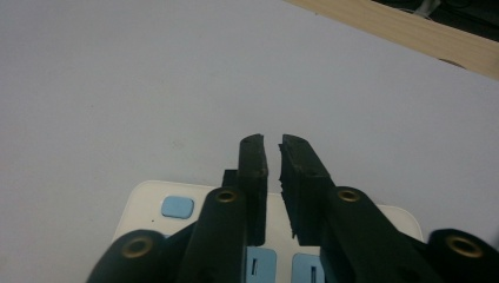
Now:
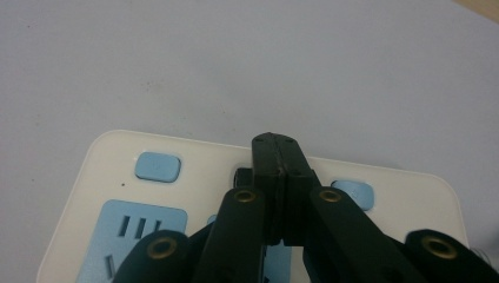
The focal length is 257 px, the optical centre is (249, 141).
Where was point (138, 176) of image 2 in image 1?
[163, 214]
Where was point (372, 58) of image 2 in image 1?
[356, 108]
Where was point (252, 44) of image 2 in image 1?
[254, 105]
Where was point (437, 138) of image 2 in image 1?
[416, 174]
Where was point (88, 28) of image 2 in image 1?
[132, 103]
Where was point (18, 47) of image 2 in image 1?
[84, 122]
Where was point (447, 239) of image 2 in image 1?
on the gripper
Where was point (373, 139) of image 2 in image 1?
[357, 178]
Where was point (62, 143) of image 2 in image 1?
[111, 191]
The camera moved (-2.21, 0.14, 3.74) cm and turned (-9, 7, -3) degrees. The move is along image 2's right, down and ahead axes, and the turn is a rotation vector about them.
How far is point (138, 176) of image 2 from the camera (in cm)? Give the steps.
Same point in image 1: (163, 214)
Lens distortion: small
With the camera's turn undone = (163, 214) rotated by (9, -7, 3) degrees = (127, 169)
Disparity in x = 127 - 138 = -11 px
Pixels from centre = 127 - 249 = -122 px
Depth = (focal length * move right - pixels from centre * move ahead) / disparity = (257 * (-2.21) - (-122) * 3.74) / (-11) = (-567.97 - (-456.28)) / (-11) = -111.69 / (-11) = 10.2 cm
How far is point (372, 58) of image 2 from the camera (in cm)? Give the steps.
Same point in image 1: (356, 108)
Lens distortion: small
With the camera's turn undone = (356, 108) rotated by (9, -7, 3) degrees = (326, 73)
Disparity in x = 326 - 372 = -46 px
Pixels from centre = 326 - 249 = 77 px
Depth = (focal length * move right - pixels from centre * move ahead) / disparity = (257 * (-2.21) - 77 * 3.74) / (-46) = (-567.97 - 287.98) / (-46) = -855.95 / (-46) = 18.6 cm
